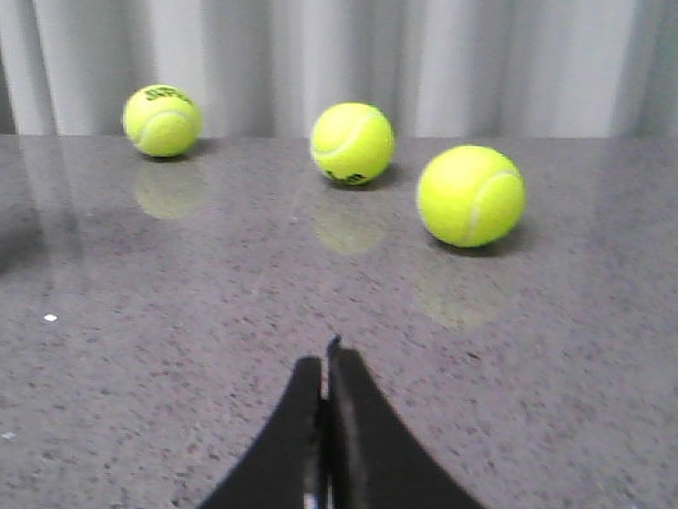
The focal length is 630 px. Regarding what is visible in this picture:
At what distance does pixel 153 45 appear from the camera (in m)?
0.639

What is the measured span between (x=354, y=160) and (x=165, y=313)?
209 millimetres

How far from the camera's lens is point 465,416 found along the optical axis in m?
0.284

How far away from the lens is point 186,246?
43.0cm

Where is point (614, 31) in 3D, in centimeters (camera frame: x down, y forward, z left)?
(-20.5, 58.6, -25.3)

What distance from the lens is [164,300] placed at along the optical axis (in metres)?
0.371

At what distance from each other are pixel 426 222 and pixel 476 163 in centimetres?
5.0

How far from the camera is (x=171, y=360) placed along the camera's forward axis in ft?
1.051

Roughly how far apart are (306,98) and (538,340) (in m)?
0.408

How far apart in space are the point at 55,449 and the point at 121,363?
0.058 meters

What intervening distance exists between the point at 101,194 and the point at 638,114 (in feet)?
1.700

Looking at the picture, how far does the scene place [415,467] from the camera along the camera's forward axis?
7.8 cm

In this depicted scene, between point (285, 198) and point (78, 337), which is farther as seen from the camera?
point (285, 198)

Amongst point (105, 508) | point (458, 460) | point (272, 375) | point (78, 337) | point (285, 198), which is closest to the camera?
point (105, 508)

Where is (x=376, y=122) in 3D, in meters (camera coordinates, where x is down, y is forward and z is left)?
(-0.106, 0.504, -0.030)

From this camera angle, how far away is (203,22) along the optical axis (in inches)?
23.92

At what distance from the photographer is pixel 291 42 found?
0.641 metres

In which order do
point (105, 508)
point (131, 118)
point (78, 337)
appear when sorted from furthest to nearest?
point (131, 118) → point (78, 337) → point (105, 508)

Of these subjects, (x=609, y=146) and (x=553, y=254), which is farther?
(x=609, y=146)

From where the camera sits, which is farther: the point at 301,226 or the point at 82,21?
the point at 82,21

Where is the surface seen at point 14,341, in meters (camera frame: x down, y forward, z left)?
(0.046, 0.336, 0.173)

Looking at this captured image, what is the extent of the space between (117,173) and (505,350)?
386 millimetres

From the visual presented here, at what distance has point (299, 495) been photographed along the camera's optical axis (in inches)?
2.84
